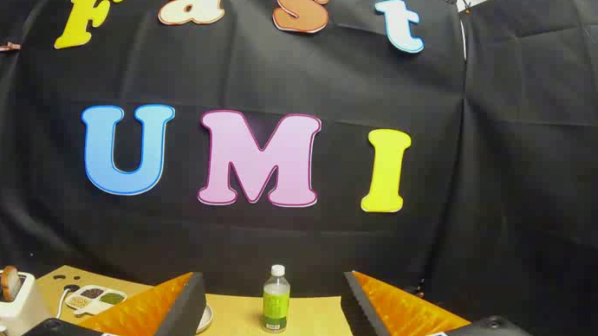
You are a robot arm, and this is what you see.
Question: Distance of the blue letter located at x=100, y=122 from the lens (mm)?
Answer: It's roughly 785 mm from the lens.

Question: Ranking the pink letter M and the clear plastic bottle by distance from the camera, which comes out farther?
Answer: The pink letter M is further.

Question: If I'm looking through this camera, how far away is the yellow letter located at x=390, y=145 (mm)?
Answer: It's roughly 888 mm from the lens.

